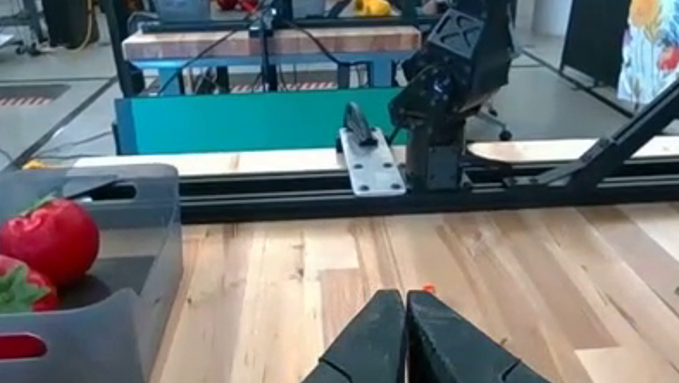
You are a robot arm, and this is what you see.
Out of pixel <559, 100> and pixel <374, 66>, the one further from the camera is pixel <559, 100>.
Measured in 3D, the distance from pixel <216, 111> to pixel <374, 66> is 0.46 metres.
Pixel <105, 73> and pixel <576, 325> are 4.94 metres apart.
